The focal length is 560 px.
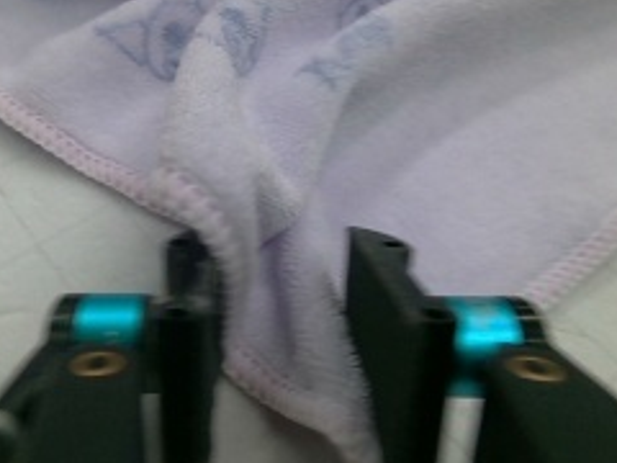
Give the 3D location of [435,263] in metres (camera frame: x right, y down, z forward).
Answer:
(0.024, 0.006, 0.115)

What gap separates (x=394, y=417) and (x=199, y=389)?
0.090 feet

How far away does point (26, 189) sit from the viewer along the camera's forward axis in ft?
0.390

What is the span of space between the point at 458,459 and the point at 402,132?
76 millimetres

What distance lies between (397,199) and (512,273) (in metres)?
0.028

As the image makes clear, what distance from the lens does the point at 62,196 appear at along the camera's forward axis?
120mm

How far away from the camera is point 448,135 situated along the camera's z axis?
0.472 feet

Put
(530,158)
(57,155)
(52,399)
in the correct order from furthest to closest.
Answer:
1. (530,158)
2. (57,155)
3. (52,399)

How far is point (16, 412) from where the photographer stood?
6.0 cm

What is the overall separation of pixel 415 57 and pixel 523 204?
0.142 ft

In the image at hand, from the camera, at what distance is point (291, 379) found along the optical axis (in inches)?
3.57

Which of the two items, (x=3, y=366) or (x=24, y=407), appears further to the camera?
(x=3, y=366)

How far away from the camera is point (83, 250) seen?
114 millimetres

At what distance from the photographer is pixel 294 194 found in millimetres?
106

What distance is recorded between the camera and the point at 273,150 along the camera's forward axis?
0.111m

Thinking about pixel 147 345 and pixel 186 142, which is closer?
pixel 147 345

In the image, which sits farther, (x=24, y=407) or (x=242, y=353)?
(x=242, y=353)

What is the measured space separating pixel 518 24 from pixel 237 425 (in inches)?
5.19

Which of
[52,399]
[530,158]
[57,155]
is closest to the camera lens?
[52,399]

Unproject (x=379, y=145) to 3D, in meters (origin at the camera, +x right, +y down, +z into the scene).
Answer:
(0.016, -0.020, 0.133)

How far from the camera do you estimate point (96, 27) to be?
0.397ft

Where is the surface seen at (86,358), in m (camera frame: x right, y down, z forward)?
(-0.027, 0.015, 0.064)
